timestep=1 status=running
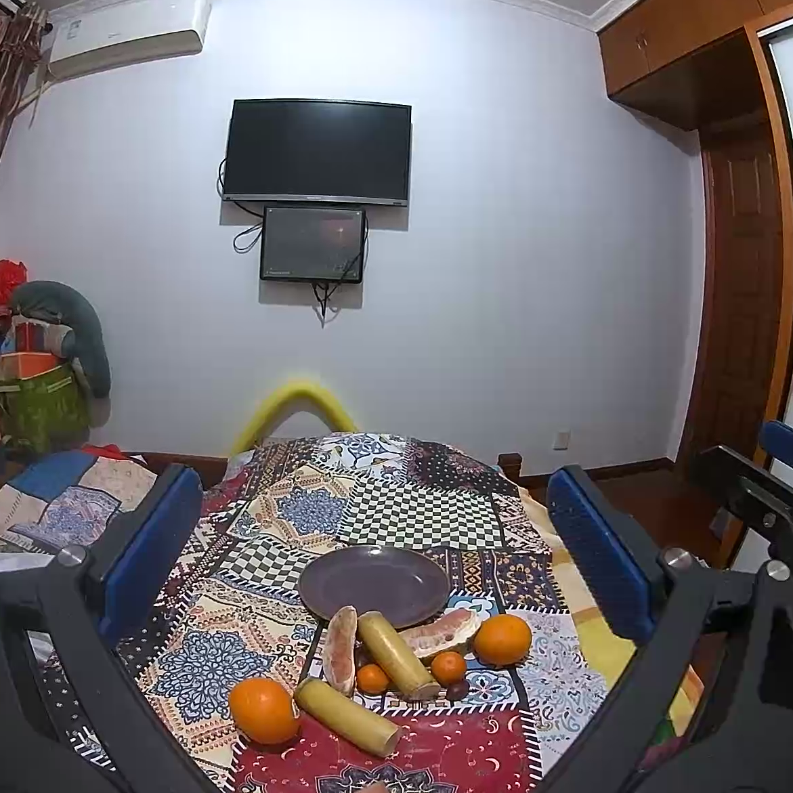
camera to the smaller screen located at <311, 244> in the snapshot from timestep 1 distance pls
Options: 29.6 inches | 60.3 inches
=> 60.3 inches
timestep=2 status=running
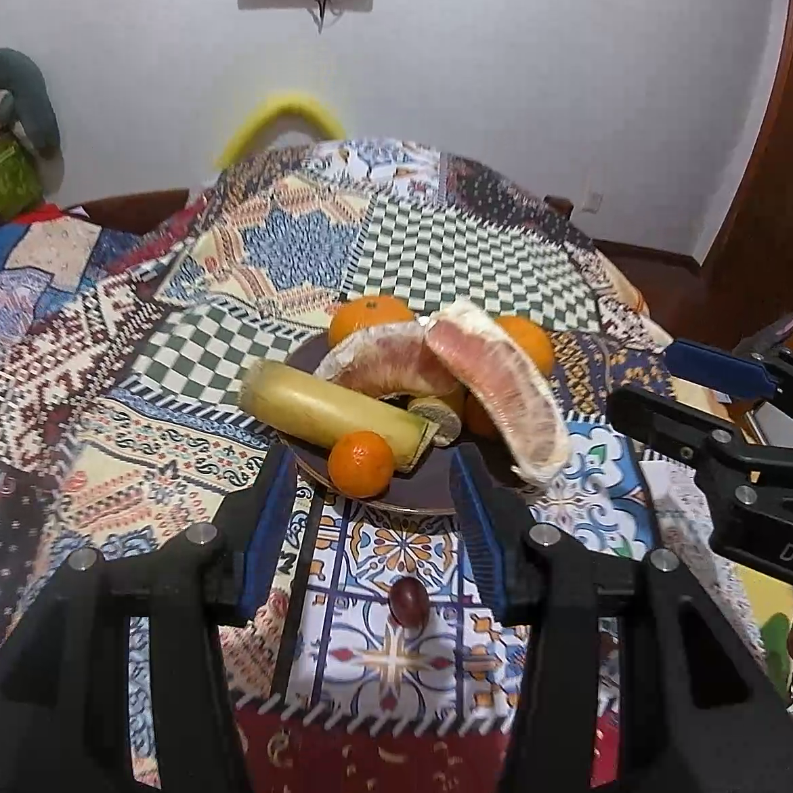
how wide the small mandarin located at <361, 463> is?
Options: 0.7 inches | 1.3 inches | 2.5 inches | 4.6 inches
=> 1.3 inches
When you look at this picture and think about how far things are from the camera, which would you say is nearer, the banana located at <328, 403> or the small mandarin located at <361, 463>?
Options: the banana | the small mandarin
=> the small mandarin
